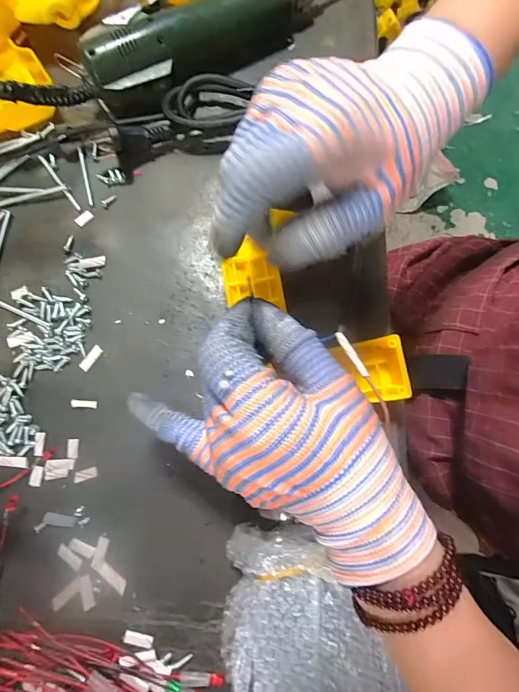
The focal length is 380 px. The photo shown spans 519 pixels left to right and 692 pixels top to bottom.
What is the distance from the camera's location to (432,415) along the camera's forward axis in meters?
0.325

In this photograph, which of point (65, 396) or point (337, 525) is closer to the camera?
point (337, 525)

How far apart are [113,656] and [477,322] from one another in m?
0.356

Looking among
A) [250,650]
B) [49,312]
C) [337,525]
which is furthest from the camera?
[49,312]

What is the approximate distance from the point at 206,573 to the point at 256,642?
1.93 inches

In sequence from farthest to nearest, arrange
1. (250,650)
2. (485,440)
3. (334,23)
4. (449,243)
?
(449,243), (334,23), (485,440), (250,650)

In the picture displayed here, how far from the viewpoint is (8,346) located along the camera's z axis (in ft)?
0.911

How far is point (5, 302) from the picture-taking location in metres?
0.285

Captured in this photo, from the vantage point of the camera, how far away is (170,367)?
0.909 feet

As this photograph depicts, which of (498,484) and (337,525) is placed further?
(498,484)

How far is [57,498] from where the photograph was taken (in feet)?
0.842

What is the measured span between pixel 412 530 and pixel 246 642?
0.435 ft

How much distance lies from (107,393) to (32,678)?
0.583 feet

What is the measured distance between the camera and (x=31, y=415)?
0.269 meters

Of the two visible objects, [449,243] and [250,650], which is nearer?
[250,650]

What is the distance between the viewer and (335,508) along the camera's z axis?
164mm

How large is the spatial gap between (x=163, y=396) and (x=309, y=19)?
1.200ft

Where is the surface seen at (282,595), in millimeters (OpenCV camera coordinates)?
(13, 149, 227)

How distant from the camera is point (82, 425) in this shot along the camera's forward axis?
268 mm

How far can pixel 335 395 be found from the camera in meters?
0.169

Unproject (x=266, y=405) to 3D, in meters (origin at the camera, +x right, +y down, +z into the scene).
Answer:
(0.003, 0.024, 0.150)

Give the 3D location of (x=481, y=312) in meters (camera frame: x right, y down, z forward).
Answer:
(0.185, -0.028, 0.316)

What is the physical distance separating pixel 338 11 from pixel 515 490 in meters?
0.428
